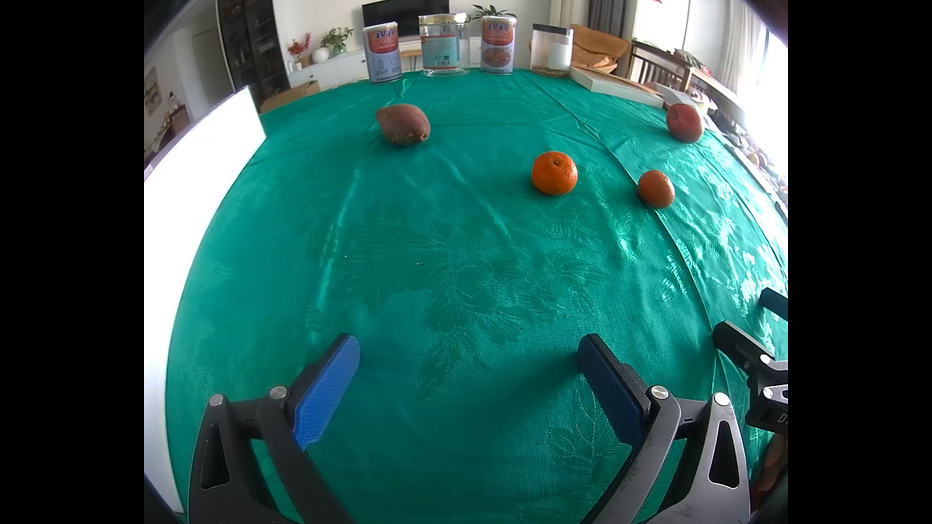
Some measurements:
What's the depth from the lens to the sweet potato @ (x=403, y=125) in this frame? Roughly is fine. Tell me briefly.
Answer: Somewhere near 0.19 meters.
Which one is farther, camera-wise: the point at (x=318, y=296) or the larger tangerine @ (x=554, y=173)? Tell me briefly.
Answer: My answer is the larger tangerine @ (x=554, y=173).
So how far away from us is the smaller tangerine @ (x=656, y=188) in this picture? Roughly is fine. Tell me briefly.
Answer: Roughly 0.15 meters.
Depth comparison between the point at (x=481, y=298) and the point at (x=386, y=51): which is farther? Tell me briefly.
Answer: Probably the point at (x=386, y=51).
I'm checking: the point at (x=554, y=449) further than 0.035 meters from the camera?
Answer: yes
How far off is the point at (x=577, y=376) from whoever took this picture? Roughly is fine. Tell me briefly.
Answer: Its depth is about 0.10 meters.
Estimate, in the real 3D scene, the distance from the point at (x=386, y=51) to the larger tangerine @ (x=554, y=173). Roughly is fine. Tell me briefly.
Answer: Estimated: 0.40 meters.
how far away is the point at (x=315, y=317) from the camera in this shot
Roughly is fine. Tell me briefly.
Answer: I'd say 0.12 meters.
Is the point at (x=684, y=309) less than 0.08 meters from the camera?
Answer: no
